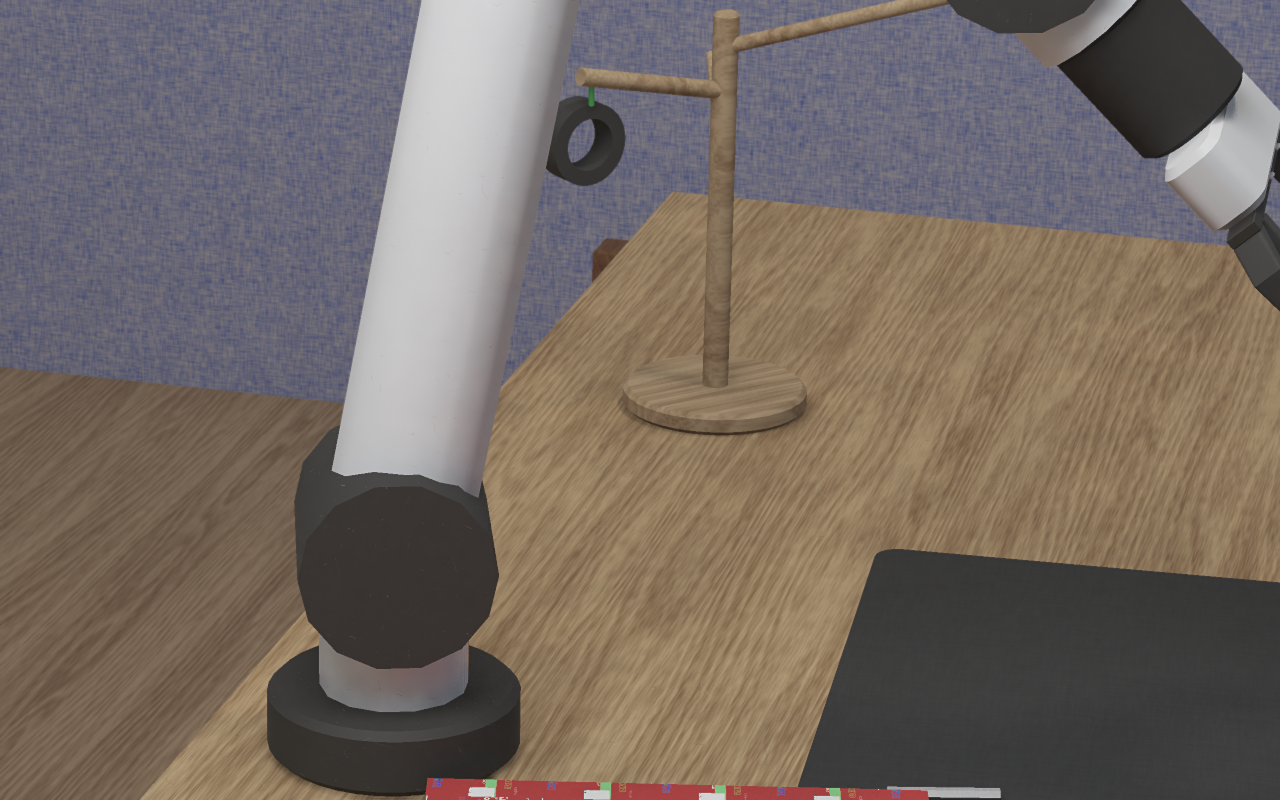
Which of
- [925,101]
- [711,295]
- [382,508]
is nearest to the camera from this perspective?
[382,508]

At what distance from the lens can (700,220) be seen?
287.5 cm

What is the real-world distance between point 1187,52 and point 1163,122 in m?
0.036

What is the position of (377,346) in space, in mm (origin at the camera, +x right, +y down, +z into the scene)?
(-126, -26, 1937)

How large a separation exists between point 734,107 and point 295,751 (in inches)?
24.36

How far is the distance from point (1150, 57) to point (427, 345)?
374mm

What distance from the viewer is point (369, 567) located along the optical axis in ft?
6.380

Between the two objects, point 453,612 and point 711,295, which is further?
point 711,295

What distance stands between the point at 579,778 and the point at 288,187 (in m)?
3.178

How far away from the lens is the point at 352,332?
516.7cm

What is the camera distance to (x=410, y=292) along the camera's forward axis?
1920 millimetres

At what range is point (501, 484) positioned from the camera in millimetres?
2379

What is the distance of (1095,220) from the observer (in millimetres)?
4886

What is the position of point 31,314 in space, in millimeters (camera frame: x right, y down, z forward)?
(-795, -112, 5266)

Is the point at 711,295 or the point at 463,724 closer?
the point at 463,724

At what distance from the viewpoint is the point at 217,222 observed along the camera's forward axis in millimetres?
5160

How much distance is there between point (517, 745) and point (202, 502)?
113.36 inches

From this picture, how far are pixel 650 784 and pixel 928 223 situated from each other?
989 millimetres

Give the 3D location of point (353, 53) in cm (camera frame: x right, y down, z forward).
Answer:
(-35.8, -43.3, 504.0)

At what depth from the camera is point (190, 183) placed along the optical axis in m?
5.151

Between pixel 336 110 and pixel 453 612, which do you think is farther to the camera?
pixel 336 110

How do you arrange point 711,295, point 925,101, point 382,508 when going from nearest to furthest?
point 382,508 → point 711,295 → point 925,101

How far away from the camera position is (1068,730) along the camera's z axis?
207.0 centimetres
